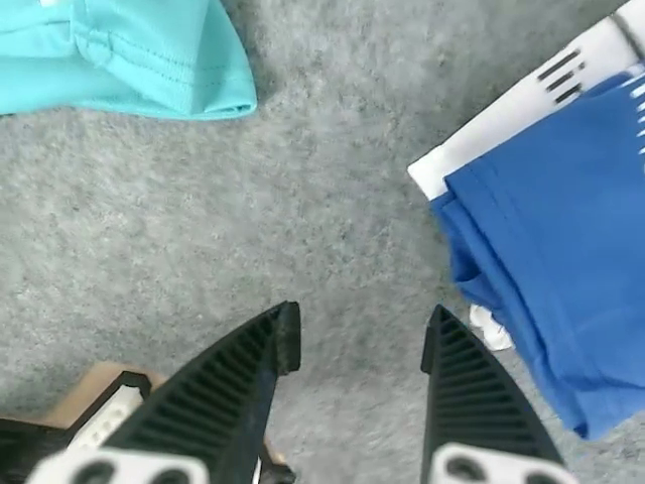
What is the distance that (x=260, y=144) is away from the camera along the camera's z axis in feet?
0.70

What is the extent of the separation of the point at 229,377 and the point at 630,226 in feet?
0.59

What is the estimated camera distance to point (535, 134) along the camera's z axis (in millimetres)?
177

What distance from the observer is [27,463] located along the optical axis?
0.28 m

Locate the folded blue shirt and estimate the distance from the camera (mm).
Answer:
[564,253], 193 mm

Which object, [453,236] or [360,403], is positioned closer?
[453,236]

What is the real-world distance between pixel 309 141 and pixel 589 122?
0.12 metres

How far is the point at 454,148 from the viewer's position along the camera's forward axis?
203 mm

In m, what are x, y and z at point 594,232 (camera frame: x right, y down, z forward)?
(0.111, -0.004, 0.193)

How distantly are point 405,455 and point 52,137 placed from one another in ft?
0.85

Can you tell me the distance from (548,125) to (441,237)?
7.5cm

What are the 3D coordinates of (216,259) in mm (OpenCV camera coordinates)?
(-59, 9, 231)

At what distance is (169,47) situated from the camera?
161 mm

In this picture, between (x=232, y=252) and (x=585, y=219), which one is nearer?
(x=585, y=219)

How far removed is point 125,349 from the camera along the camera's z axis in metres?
0.25

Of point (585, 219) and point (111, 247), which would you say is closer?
point (585, 219)

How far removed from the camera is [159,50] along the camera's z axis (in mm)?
161

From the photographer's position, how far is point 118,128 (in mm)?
208
